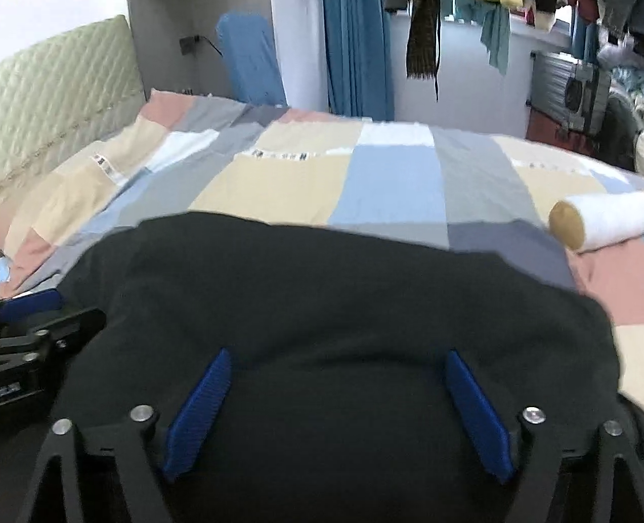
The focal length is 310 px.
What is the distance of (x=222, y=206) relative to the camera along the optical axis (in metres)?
0.481

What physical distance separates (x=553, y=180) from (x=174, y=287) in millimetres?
655

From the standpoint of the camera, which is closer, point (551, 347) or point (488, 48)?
point (551, 347)

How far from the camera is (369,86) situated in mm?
1795

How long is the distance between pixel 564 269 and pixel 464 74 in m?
1.948

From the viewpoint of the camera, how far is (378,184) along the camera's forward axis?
0.493 m

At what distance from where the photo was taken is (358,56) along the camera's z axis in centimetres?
165.1

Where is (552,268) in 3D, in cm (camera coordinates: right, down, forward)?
(28.4, 0.8, 30.8)

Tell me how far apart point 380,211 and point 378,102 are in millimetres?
1758

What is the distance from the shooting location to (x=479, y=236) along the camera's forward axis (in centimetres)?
37.1

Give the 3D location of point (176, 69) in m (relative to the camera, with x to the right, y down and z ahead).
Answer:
(-0.674, -0.876, 1.110)

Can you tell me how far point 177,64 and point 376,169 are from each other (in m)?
1.210

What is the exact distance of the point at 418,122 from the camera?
1982 millimetres

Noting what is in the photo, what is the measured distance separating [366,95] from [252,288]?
2050 mm

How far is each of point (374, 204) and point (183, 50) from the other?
52.28 inches

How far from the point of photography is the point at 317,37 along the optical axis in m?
1.480

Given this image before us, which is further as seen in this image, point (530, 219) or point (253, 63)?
point (253, 63)

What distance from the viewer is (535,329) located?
12.4cm

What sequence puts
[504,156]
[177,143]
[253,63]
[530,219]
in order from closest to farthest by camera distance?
[530,219], [504,156], [177,143], [253,63]

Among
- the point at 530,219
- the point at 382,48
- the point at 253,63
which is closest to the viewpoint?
the point at 530,219

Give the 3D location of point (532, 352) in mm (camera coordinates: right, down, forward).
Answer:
(101, 44, 120)

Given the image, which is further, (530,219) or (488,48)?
(488,48)

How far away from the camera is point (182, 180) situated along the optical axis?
0.569 metres
